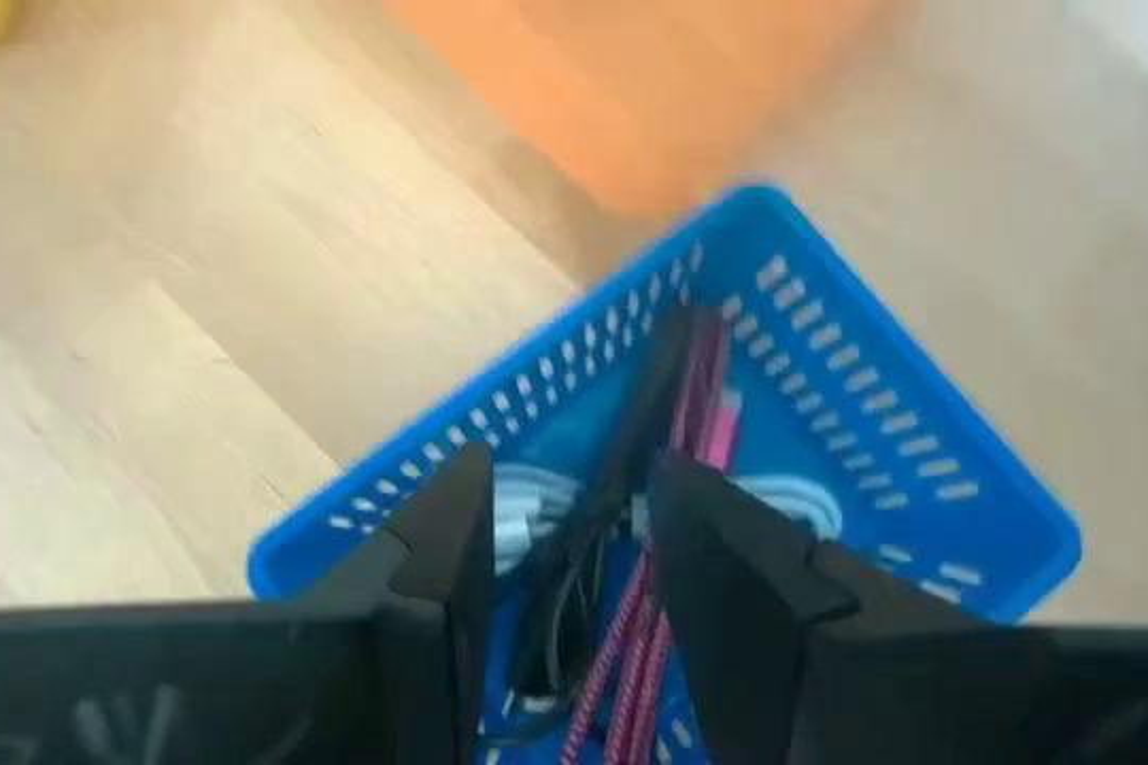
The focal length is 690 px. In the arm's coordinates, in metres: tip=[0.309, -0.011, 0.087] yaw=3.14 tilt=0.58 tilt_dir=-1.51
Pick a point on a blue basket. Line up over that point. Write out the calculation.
Blue basket: pixel (862, 423)
Going straight down, the gripper lands at: (565, 513)
Error right in the picture ≈ 0.080 m
Error up in the picture ≈ 0.023 m
Picture right, in the arm's axes = (cos(yaw), sin(yaw)) = (cos(3.14), sin(3.14)) = (-1.000, 0.002)
Picture up, in the arm's axes = (-sin(yaw), cos(yaw)) = (-0.002, -1.000)
Move = error right · picture right + error up · picture up = 0.080 · (-1.000, 0.002) + 0.023 · (-0.002, -1.000) = (-0.080, -0.023) m
Goal = tip + move = (0.309, -0.011) + (-0.080, -0.023) = (0.229, -0.034) m
Length of the move = √((-0.080)² + (-0.023)²) = 0.083 m
Lined up before moving (within 0.02 m)? 0.083 ≥ 0.02, so no
